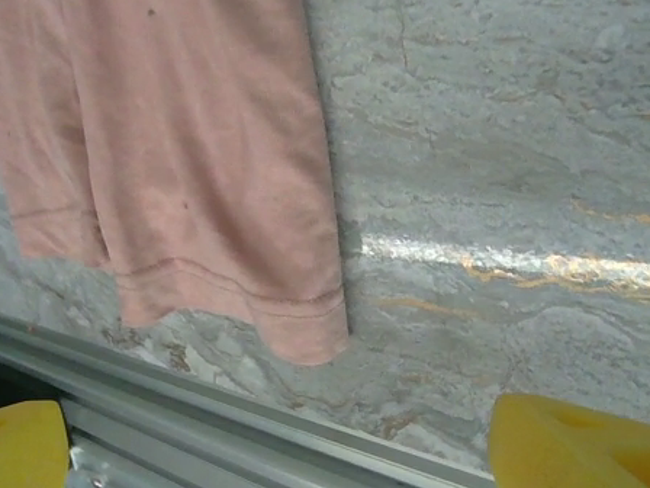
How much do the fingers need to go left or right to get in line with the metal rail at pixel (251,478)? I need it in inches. From here, 0.4 in to the left.
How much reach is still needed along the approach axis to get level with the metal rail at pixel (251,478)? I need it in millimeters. That'd be 139 mm.
